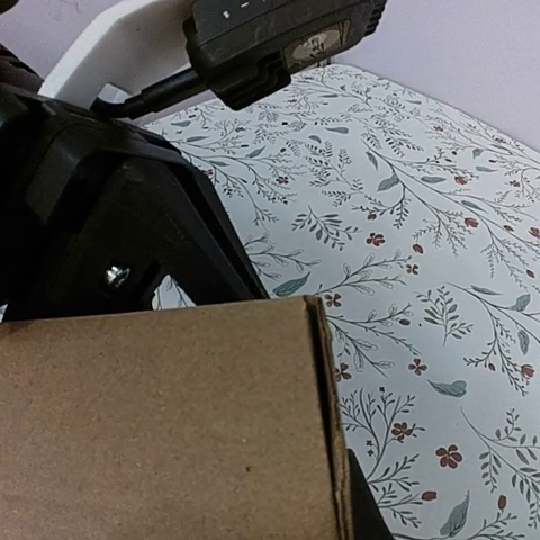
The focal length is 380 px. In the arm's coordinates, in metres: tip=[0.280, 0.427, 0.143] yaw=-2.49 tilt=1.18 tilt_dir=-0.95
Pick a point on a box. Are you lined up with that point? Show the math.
Box: pixel (182, 424)
Spot straight below the gripper: (325, 465)
Error right in the picture ~ -0.026 m
Error up in the picture ~ -0.006 m, ignoring height (the point only appears above the landing spot because of the viewpoint)
Picture right, in the arm's axes = (cos(yaw), sin(yaw)) = (cos(-2.49), sin(-2.49)) = (-0.795, -0.606)
Picture up, in the arm's axes = (-sin(yaw), cos(yaw)) = (0.606, -0.795)
Move = error right * picture right + error up * picture up = -0.026 * (-0.795, -0.606) + (-0.006) * (0.606, -0.795) = (0.017, 0.021) m
New position = tip + move = (0.280, 0.427) + (0.017, 0.021) = (0.297, 0.448) m
Length of the move = sqrt(0.017**2 + 0.021**2) = 0.027 m
Lined up (within 0.02 m)? 0.027 >= 0.02, so no
